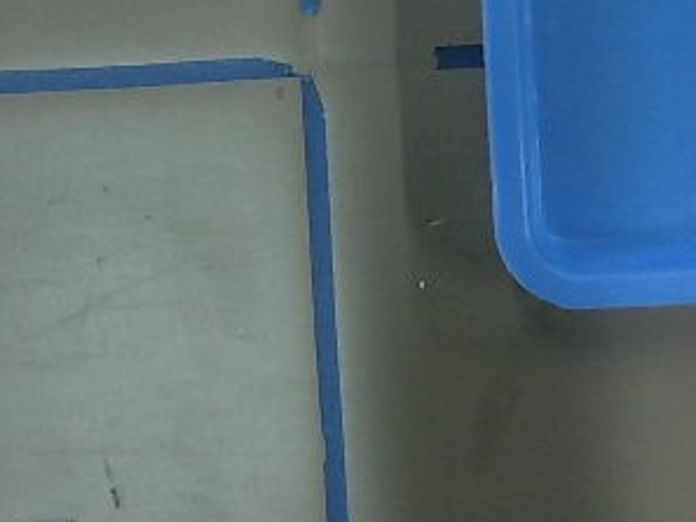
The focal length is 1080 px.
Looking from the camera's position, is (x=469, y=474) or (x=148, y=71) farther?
(x=469, y=474)

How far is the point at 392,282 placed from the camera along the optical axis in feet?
1.641

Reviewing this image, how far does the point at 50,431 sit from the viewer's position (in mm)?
515

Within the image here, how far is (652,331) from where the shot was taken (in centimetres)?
50.2

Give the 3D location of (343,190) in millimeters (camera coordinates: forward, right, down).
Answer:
(493, -2, -32)

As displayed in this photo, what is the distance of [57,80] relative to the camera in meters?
0.485

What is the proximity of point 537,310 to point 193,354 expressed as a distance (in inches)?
6.28

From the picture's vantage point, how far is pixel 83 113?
487 millimetres

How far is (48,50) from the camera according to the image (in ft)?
1.583

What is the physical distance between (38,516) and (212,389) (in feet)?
0.335

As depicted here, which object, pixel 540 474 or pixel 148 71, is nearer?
pixel 148 71

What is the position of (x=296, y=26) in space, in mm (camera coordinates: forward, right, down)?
(480, -23, -105)

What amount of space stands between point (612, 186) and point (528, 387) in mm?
100

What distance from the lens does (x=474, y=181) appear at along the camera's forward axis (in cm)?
49.1

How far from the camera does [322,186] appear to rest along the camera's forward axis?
0.493 meters

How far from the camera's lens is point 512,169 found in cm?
45.7

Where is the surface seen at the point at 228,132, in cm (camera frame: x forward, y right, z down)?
(48.8, -5.4, -5.8)

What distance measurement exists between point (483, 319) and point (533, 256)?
1.97 inches

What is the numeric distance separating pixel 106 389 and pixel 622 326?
0.239 meters

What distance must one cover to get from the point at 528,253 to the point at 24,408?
9.55 inches
